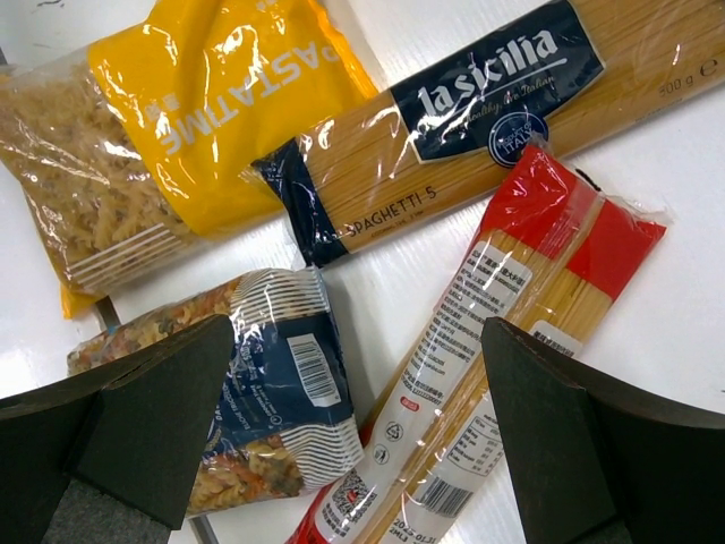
Should you shift left or right to be lined up with the yellow windowed bag at pixel column 131, row 136?
A) left
B) right
Answer: A
